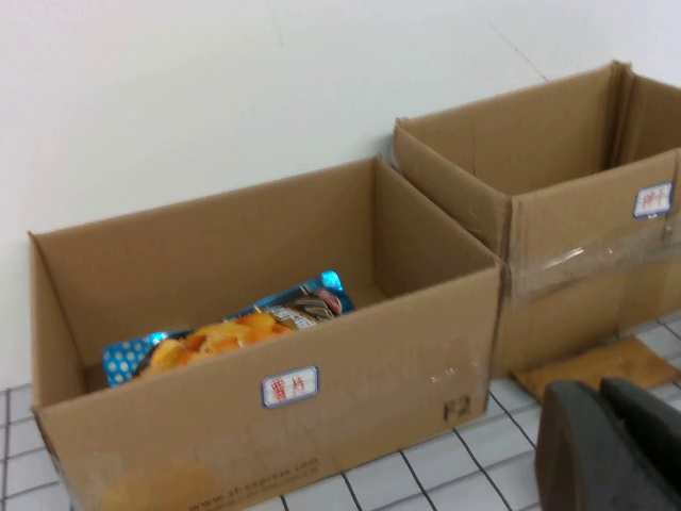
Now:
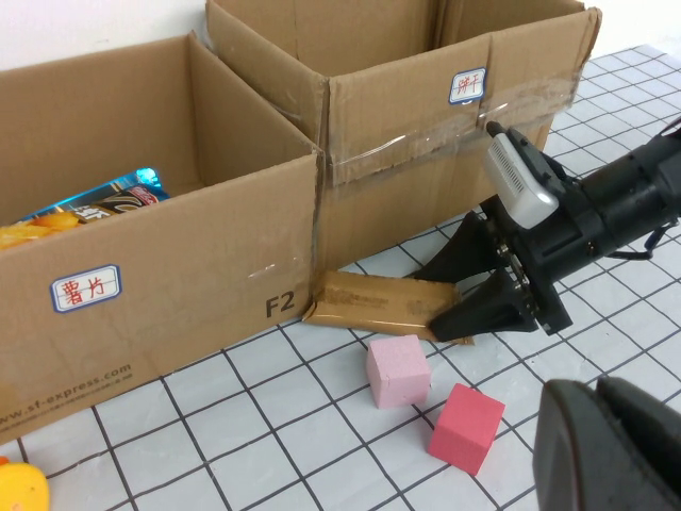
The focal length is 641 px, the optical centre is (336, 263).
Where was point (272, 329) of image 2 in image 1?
[448, 432]
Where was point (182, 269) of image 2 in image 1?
[370, 372]
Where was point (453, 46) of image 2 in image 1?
[638, 163]
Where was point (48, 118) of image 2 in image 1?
[255, 230]
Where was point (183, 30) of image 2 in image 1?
[371, 152]
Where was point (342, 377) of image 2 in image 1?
[521, 487]
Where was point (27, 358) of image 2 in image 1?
[235, 446]
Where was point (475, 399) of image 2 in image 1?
out of view
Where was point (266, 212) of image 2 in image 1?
[449, 321]
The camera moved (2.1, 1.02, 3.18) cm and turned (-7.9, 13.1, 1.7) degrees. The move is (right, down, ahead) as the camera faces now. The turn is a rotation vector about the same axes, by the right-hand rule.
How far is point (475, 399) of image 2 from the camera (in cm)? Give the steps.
In image 1: out of view, so can't triangulate
Depth ≈ 41.8 cm
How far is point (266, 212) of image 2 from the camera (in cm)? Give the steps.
In image 1: (449, 321)
Lens distortion: small
Without the rotation = (449, 321) rotated by (7.9, -13.1, -1.7) degrees = (301, 231)
Parallax in x = 301 − 266 = 35 px
Pixels from centre = 301 − 336 = -35 px
Depth = (focal length × move right − pixels from centre × move ahead) ÷ parallax = (641 × 2.1 − (-35) × 3.18) ÷ 35 = (1346.1 − (-111.3)) ÷ 35 = 1457.4 ÷ 35 = 41.6 cm
